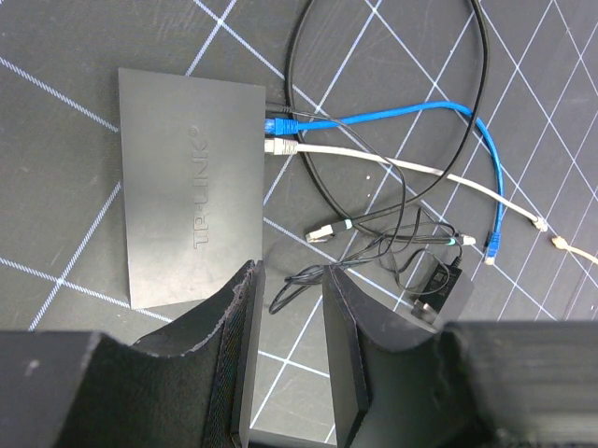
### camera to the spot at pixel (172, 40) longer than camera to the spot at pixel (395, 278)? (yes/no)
no

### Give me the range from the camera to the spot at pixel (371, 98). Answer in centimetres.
35.0

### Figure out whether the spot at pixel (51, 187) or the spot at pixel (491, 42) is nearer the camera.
spot at pixel (51, 187)

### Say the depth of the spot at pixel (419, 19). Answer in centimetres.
36.1

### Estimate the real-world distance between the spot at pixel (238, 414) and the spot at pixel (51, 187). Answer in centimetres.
21.8

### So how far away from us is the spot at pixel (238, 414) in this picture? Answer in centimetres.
9.1

